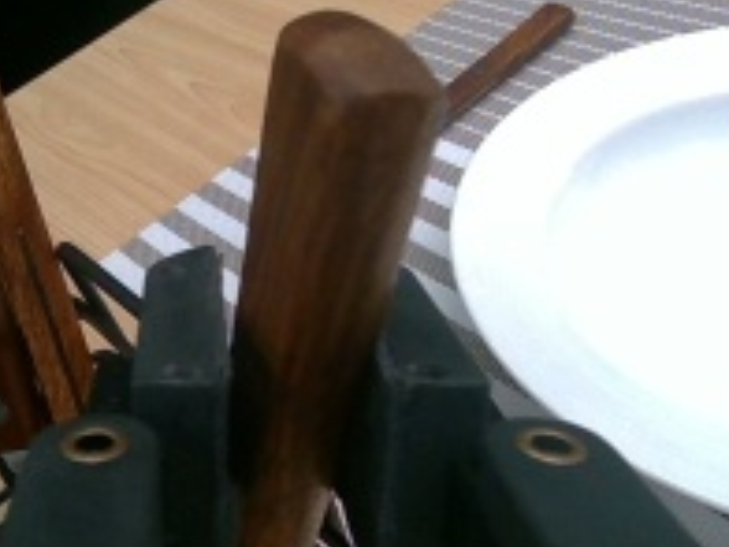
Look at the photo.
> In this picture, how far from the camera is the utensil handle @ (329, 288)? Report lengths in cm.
Roughly 7.4 cm.
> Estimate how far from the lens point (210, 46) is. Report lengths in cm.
Around 47.2 cm.
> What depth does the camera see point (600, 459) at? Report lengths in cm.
7.3 cm, roughly.
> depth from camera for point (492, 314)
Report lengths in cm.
Approximately 25.7 cm.
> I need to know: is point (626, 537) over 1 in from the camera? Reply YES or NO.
YES.
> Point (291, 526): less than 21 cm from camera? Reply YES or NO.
YES.
